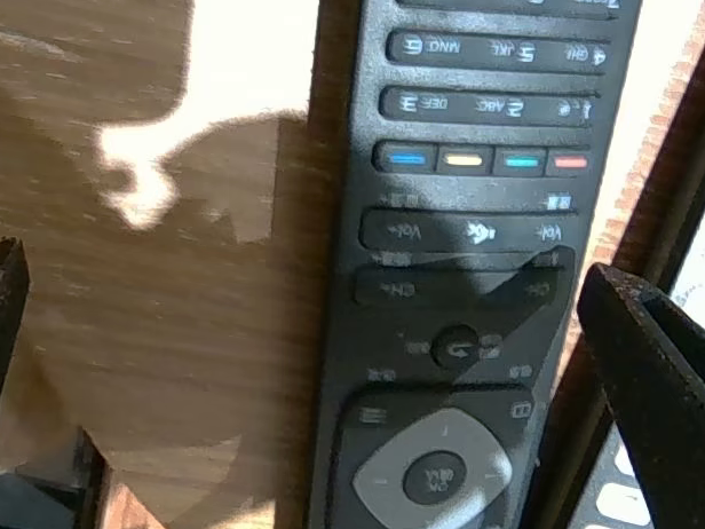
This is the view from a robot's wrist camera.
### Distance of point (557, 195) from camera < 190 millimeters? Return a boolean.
True

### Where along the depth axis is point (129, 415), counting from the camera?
I'd say 151 millimeters.

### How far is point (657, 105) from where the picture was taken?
That's 160 millimeters.

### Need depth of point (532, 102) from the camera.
About 113 millimeters.

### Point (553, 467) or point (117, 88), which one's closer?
The closer one is point (117, 88).

